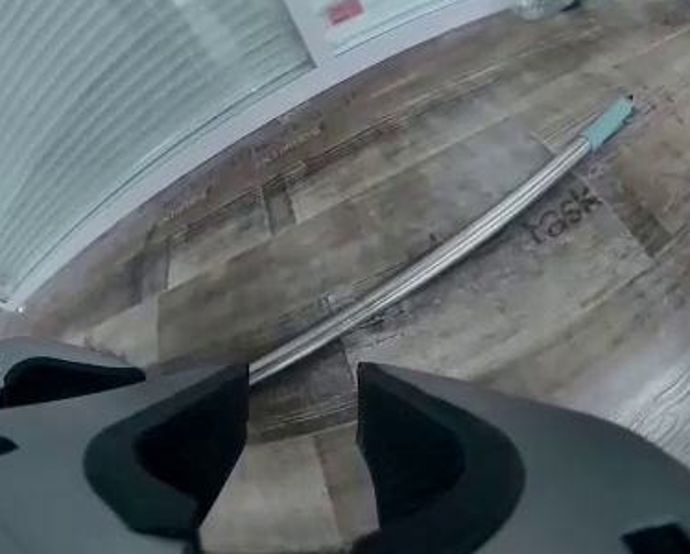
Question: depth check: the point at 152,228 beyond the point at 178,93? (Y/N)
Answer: Y.

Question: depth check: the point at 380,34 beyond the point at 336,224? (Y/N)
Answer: Y.

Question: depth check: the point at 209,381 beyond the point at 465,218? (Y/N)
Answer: N.

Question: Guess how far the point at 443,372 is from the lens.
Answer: Approximately 8 inches.

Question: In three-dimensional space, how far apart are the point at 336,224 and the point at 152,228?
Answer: Approximately 13 inches.

